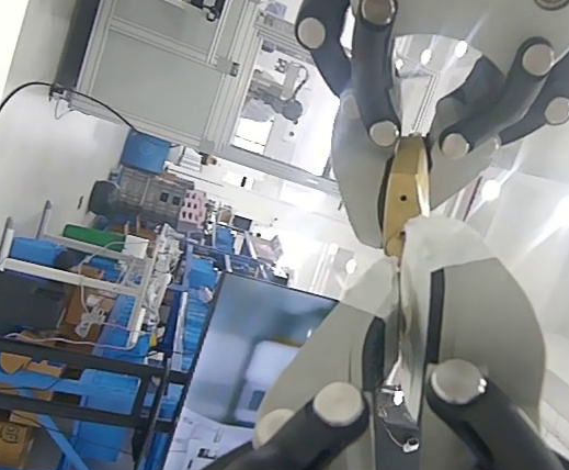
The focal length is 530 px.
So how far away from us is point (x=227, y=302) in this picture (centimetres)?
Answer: roughly 214.2 centimetres
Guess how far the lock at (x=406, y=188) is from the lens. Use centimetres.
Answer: roughly 13.9 centimetres
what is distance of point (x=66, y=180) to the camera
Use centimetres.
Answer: roughly 384.6 centimetres
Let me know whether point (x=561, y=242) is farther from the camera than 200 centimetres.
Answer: yes
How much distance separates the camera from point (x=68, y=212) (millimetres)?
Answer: roughly 4214 millimetres
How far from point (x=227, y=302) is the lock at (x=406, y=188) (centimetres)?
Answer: roughly 203.6 centimetres
